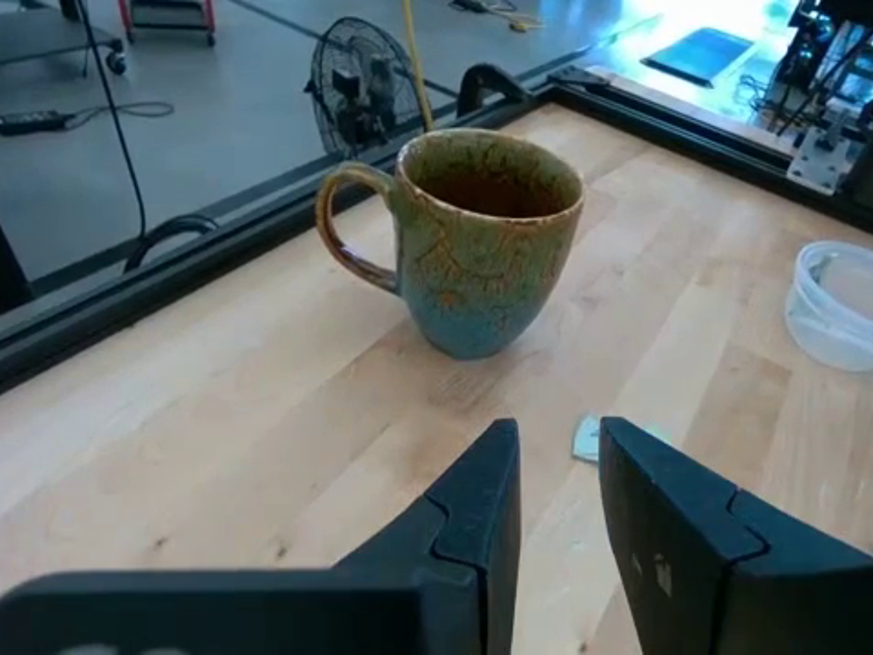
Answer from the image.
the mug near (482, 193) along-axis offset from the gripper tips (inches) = 11
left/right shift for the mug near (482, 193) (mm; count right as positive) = -23
